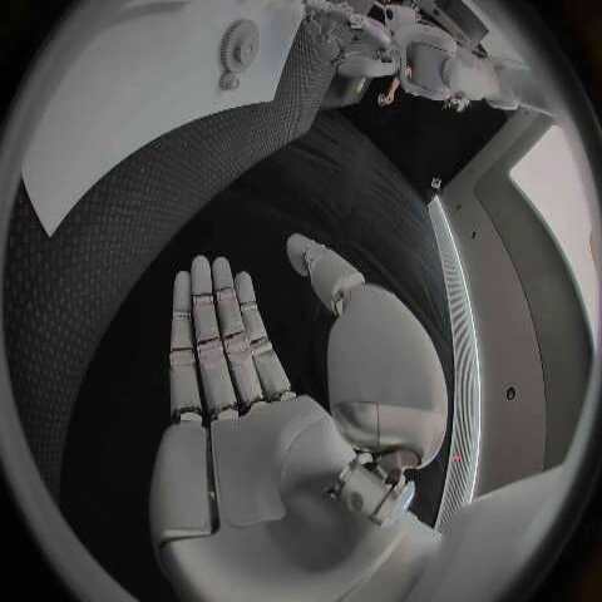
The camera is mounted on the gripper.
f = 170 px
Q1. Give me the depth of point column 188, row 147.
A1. Point column 188, row 147 sits about 16.5 centimeters away.

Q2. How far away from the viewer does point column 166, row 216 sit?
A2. The depth is 19.7 centimeters.

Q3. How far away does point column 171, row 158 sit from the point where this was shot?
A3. It's roughly 14.9 centimeters from the lens.

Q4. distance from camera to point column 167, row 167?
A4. Depth: 15.1 centimeters.

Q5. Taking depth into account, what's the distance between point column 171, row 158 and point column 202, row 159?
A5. About 6.7 centimeters, straight-line.

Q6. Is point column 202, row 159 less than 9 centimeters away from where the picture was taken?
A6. nope

